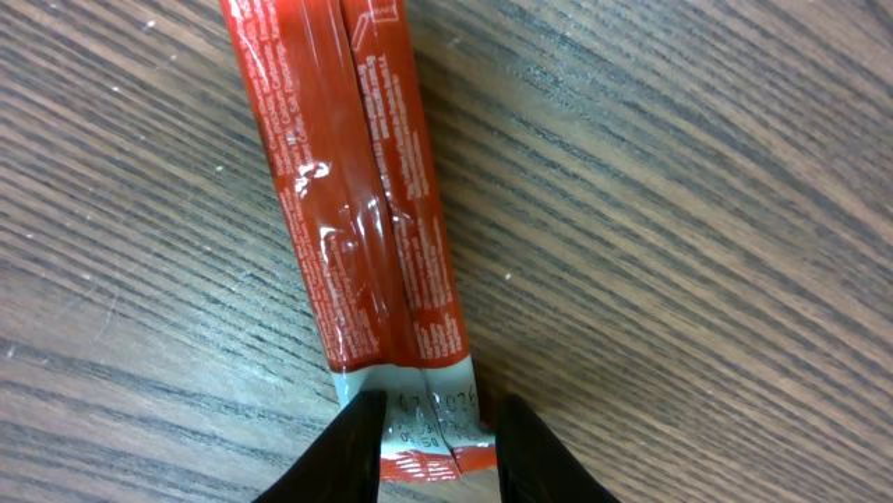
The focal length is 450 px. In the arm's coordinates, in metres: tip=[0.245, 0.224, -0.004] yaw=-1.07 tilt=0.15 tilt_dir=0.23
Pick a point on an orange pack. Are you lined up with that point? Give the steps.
Orange pack: at (352, 165)
Where the gripper would land: (441, 416)
Gap right in the image ≈ -0.016 m
Gap up in the image ≈ 0.052 m
Image right, in the arm's axes = (cos(yaw), sin(yaw)) = (cos(-1.07), sin(-1.07)) = (0.480, -0.877)
Image up, in the arm's axes = (-sin(yaw), cos(yaw)) = (0.877, 0.480)
Move = gap right × image right + gap up × image up = -0.016 × (0.480, -0.877) + 0.052 × (0.877, 0.480) = (0.038, 0.039) m
Goal = tip + move = (0.245, 0.224) + (0.038, 0.039) = (0.283, 0.263) m
Distance to move = √(0.038² + 0.039²) = 0.054 m
Lined up (within 0.02 m)? 0.054 ≥ 0.02, so no
